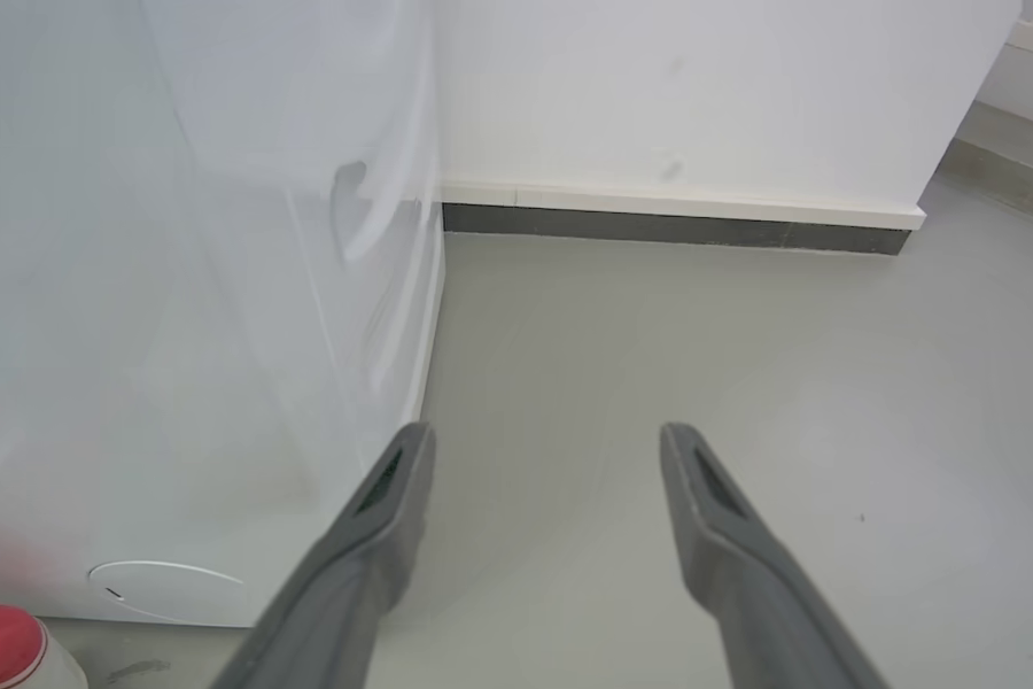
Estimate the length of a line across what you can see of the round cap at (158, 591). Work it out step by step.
True span ~ 9.8 cm
Opposite edges: (89, 585), (248, 600)
Span in the image = sqrt((248 - 89)**2 + (600 - 585)**2) = 160 px
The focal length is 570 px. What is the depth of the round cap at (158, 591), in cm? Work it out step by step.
Depth = focal length * true span / span in the image = 570 * 9.8 / 160 = 34.9 cm
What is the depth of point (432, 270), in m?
0.651
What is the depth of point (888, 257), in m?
0.861
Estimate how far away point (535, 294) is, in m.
0.758
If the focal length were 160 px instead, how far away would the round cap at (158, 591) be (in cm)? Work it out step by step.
Depth = focal length * true span / span in the image = 160 * 9.8 / 160 = 9.8 cm
